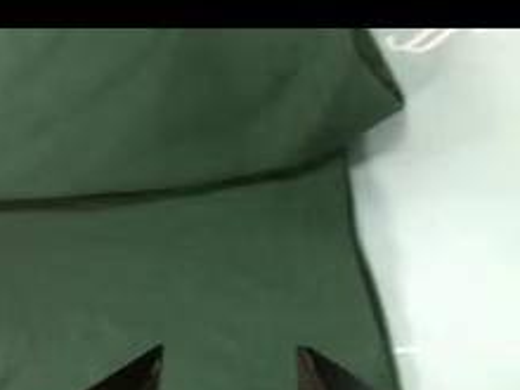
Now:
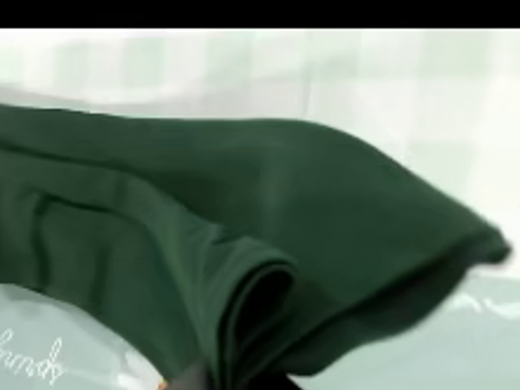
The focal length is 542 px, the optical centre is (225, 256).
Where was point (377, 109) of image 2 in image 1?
out of view
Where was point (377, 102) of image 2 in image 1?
out of view
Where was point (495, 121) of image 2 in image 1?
out of view
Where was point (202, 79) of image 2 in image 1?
out of view
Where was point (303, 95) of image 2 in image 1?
out of view
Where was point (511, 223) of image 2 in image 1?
out of view
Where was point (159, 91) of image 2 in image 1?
out of view
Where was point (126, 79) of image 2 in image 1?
out of view
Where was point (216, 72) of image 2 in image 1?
out of view
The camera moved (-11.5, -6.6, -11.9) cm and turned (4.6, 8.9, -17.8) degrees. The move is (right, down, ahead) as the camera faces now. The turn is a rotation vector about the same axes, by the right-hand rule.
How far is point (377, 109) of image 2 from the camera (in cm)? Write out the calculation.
Same point in image 1: out of view, so can't triangulate
Depth by eye ≈ 36.0 cm
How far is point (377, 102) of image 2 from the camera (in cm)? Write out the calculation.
Same point in image 1: out of view, so can't triangulate
Depth by eye ≈ 36.0 cm
